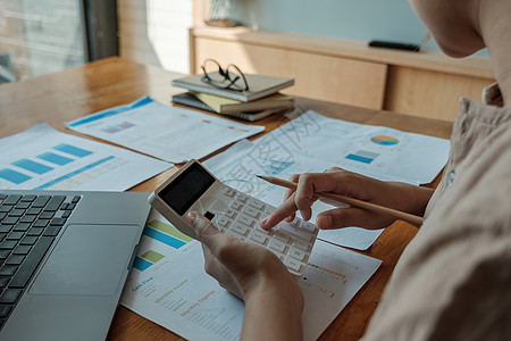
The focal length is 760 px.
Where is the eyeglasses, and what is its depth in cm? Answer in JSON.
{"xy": [224, 76], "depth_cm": 143.4}
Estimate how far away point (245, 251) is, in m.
0.89
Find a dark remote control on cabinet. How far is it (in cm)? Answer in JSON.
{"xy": [394, 46], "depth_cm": 210.4}
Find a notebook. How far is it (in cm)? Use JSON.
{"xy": [241, 96], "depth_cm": 135.3}
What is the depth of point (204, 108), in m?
1.40
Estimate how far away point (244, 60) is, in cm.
234.9
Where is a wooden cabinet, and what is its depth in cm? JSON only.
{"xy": [346, 69], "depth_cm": 212.5}
